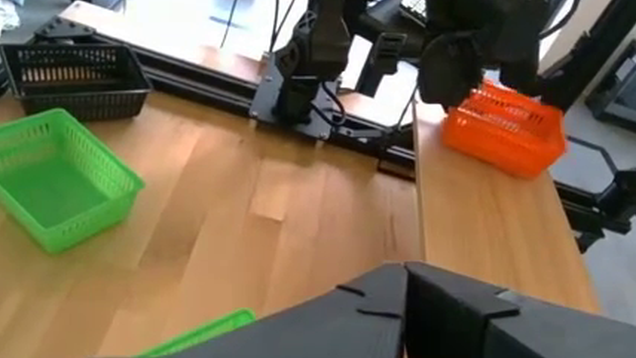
the spot at column 27, row 21 depth value (metres)	2.26
the spot at column 116, row 8 depth beyond the spot at column 174, row 119 (metres)	1.67
lens-to-spot at column 500, row 27 distance (metres)	0.41
viewer distance to the spot at column 254, row 28 (metres)	2.65
the spot at column 231, row 23 depth value (metres)	2.61
the spot at column 593, row 0 depth from viewpoint (metres)	2.33
